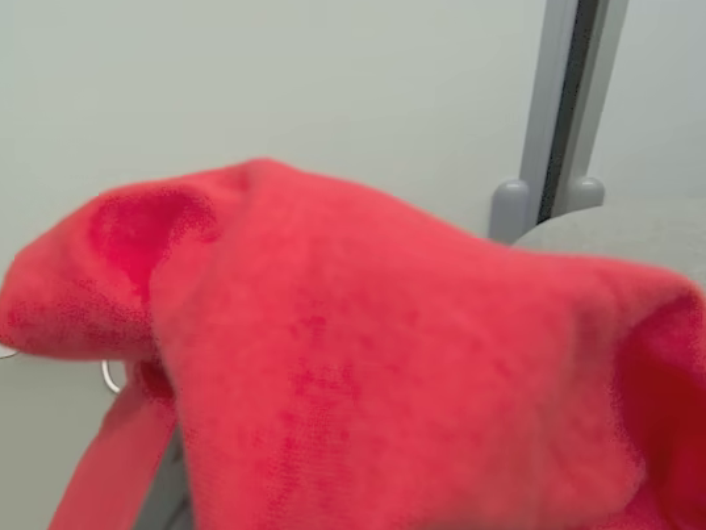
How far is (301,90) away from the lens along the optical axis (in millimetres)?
685

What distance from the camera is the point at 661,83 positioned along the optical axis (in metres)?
0.706

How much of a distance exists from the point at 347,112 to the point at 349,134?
0.97 inches

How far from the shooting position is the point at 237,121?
27.51 inches

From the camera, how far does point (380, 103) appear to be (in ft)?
2.295

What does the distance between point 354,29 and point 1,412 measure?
24.70 inches

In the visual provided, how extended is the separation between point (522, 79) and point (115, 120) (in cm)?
42.9

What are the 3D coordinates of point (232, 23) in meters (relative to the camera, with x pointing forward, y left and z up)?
(0.645, 0.121, 0.238)

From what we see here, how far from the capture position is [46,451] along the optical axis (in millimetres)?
714

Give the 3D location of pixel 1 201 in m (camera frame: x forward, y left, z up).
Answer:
(0.729, 0.421, 0.079)

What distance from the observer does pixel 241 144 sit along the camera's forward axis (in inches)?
27.98

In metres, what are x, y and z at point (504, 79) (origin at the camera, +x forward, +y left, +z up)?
(0.696, -0.150, 0.187)

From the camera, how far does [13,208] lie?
0.736 meters

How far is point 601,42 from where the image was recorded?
0.680m

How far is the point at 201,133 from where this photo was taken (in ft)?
2.304
